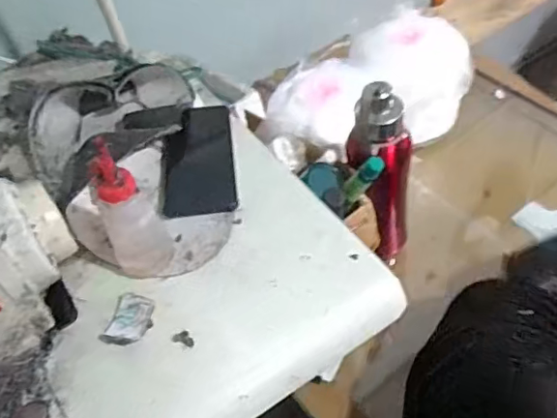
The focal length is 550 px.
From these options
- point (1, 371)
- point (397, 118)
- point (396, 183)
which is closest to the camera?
point (1, 371)

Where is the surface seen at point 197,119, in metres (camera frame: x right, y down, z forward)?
(-0.098, -0.108, 0.666)

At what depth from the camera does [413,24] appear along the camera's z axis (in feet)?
2.793

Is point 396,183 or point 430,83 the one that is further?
point 430,83

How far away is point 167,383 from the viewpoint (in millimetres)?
457

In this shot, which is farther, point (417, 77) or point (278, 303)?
point (417, 77)

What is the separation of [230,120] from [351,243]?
0.228m

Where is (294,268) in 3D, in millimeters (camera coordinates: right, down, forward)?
(15, 56, 518)

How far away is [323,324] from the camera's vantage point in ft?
1.593

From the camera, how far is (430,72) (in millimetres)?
869

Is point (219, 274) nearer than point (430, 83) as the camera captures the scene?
Yes

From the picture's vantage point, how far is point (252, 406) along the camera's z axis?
460 millimetres

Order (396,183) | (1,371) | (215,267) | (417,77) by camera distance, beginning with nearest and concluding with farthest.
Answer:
(1,371) < (215,267) < (396,183) < (417,77)

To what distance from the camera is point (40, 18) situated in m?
0.823

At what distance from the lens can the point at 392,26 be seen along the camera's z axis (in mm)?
847

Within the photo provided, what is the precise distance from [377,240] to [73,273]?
39.0 centimetres

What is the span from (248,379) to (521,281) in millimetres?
366

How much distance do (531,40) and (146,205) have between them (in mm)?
1621

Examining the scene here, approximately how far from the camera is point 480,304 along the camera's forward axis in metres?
0.640

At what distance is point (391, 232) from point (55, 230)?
457 mm

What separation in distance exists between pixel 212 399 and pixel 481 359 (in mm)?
321

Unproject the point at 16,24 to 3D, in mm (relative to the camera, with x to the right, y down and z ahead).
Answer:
(-387, -273, 815)

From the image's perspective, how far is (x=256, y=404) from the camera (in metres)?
0.461
